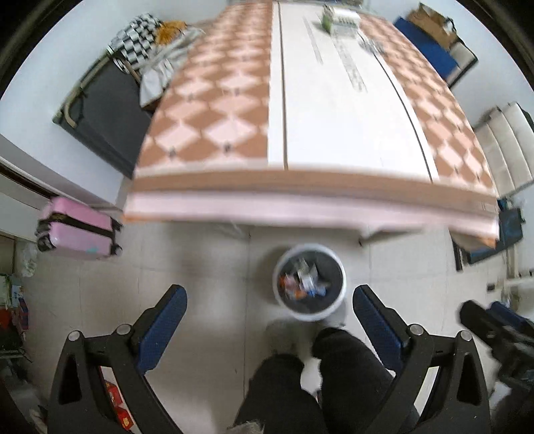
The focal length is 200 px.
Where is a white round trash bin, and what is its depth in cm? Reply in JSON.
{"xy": [333, 308], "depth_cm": 58.3}
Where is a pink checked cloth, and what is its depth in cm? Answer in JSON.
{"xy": [213, 99], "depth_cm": 24.8}
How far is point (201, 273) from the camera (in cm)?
89.9
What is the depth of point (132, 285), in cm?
91.0
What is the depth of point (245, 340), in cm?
80.9
